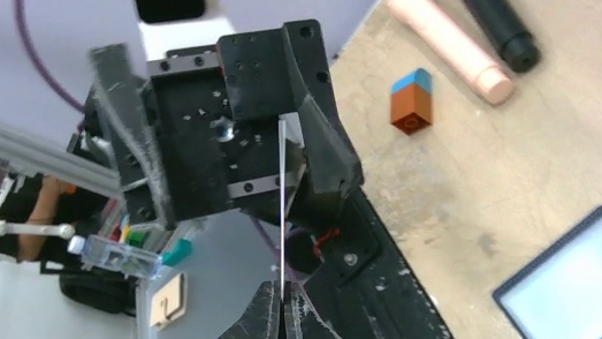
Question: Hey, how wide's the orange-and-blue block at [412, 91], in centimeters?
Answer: 4.2

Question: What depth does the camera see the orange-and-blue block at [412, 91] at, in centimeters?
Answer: 46.8

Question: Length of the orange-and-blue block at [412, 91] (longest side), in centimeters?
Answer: 6.3

